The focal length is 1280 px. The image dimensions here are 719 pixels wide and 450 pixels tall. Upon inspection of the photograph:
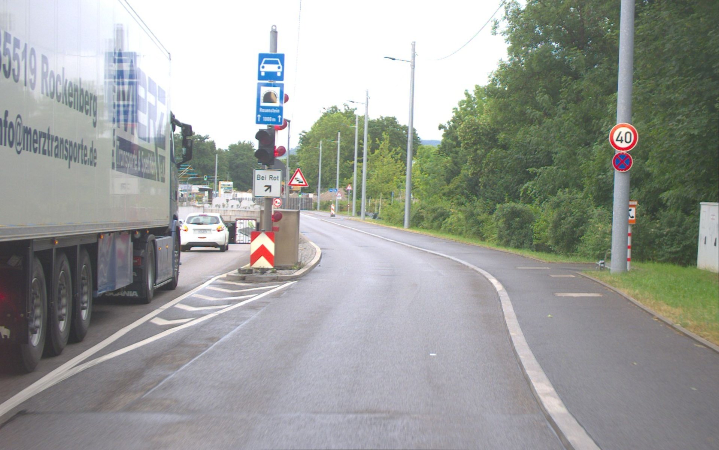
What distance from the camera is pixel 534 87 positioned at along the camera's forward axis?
195 ft

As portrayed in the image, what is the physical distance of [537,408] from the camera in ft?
32.4

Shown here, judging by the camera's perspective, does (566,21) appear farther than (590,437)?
Yes

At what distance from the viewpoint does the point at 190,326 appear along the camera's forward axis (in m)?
15.8

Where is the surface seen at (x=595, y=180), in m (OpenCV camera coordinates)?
(8.03, -1.32, 43.14)

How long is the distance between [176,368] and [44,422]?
2.87 meters

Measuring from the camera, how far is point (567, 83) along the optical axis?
55.8 metres

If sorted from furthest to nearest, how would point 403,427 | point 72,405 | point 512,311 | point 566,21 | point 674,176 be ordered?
1. point 566,21
2. point 674,176
3. point 512,311
4. point 72,405
5. point 403,427

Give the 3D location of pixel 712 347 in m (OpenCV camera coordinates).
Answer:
(3.70, 1.32, 13.38)

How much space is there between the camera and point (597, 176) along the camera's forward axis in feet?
146

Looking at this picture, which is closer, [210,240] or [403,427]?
[403,427]

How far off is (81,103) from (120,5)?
2647 mm

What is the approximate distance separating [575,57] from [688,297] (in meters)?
34.7

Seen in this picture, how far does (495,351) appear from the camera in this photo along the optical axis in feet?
44.8

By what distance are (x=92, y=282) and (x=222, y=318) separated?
388cm

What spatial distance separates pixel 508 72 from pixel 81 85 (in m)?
48.5

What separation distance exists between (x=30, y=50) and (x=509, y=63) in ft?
158

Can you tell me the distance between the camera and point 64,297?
12.1 meters

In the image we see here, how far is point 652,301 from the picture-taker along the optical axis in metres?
19.5

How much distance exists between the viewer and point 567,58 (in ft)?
179

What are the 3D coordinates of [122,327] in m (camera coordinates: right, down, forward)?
(-2.85, 1.29, 15.61)

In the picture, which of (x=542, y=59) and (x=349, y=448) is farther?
(x=542, y=59)

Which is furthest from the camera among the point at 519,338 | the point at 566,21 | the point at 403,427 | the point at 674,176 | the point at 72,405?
the point at 566,21
